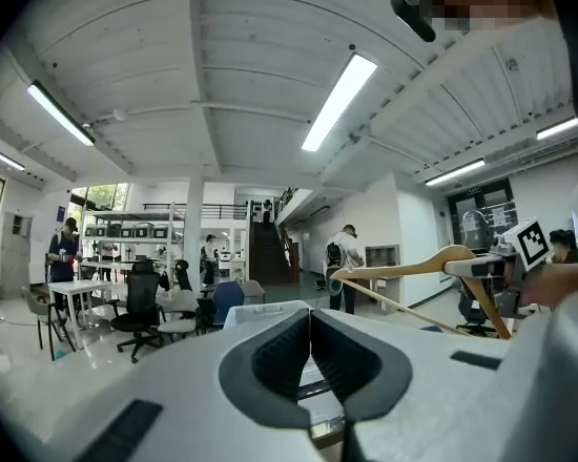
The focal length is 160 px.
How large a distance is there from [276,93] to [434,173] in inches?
129.29

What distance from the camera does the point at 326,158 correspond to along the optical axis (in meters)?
2.621

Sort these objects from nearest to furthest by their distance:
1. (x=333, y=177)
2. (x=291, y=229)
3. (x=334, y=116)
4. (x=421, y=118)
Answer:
(x=334, y=116)
(x=421, y=118)
(x=333, y=177)
(x=291, y=229)

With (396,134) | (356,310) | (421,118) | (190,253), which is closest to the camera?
(421,118)

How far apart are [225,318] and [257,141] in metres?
2.513

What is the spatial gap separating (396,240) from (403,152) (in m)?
1.648

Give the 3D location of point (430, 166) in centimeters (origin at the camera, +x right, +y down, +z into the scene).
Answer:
(271.2, -129.8, 227.6)

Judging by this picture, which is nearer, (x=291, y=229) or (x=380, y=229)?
(x=380, y=229)

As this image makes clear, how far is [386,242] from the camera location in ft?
9.582

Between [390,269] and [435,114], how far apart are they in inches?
98.01

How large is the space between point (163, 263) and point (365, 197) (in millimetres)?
4179

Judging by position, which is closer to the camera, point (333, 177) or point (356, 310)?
point (356, 310)

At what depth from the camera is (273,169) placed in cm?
307.8

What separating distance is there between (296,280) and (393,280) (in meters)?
2.914

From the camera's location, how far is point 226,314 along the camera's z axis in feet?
6.461

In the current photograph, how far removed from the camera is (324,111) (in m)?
1.220

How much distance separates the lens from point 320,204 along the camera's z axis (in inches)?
187.70

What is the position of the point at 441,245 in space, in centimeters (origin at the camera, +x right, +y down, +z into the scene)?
(381.5, 34.5, 293.8)

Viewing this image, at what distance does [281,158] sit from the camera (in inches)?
104.82

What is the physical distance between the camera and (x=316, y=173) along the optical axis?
321.7cm

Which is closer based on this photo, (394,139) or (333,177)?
(394,139)

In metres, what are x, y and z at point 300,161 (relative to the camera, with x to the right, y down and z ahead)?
(0.185, -1.281, 2.766)

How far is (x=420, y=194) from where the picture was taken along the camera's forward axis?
2.900 m
